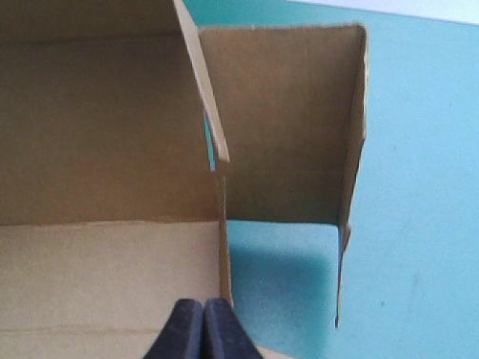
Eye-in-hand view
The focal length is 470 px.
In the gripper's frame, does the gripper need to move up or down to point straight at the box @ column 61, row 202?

Down.

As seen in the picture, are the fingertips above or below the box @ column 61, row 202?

Below.

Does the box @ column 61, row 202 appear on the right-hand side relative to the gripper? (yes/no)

No.

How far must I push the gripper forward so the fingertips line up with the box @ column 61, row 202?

Roughly 285 millimeters.

